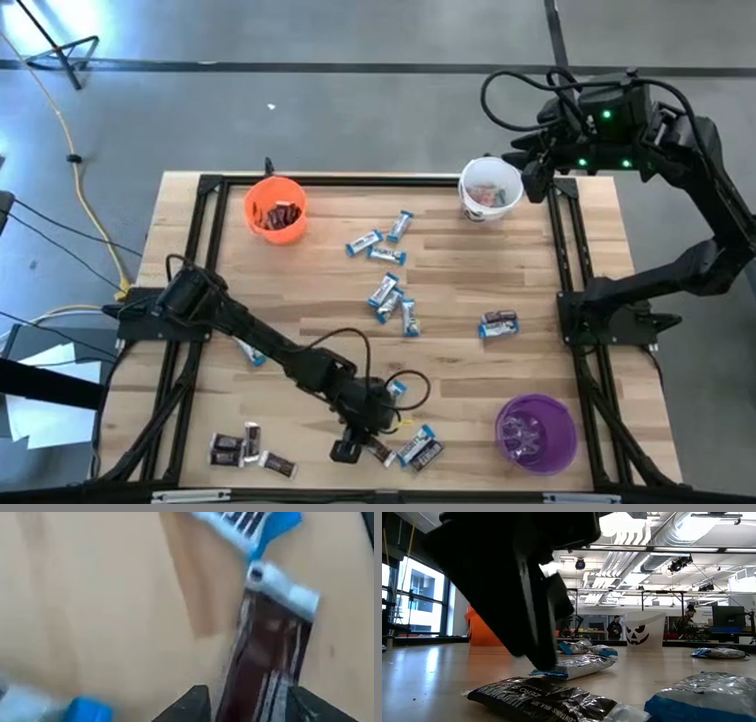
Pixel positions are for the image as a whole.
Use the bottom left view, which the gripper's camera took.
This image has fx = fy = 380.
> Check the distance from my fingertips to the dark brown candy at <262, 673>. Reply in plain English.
From the end effector fingertips to the dark brown candy at <262, 673> it is 2.0 centimetres.
